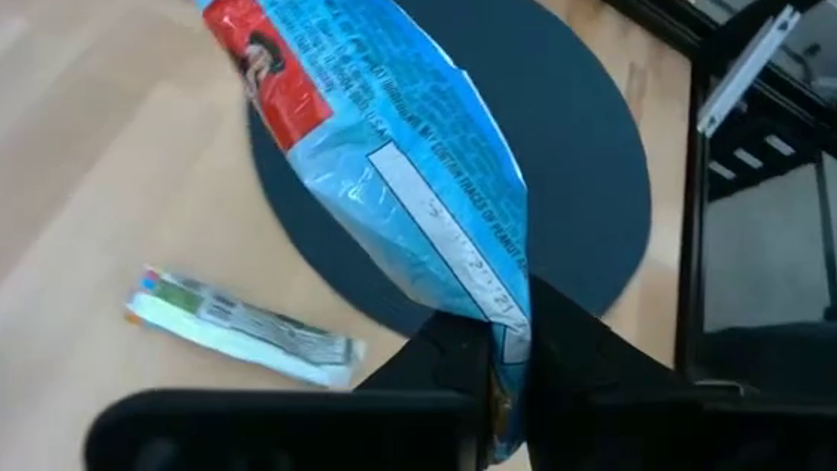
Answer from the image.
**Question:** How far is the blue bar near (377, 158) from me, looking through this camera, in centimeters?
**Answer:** 8.1 centimeters from the camera.

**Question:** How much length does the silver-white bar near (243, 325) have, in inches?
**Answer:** My estimate is 5.2 inches.

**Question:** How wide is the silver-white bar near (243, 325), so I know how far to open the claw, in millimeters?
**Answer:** Around 30 millimeters, I'd say.

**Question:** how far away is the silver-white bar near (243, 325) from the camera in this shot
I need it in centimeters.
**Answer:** 28.0 centimeters from the camera.

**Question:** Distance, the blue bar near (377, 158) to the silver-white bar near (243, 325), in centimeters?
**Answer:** I'd say 23.7 centimeters.

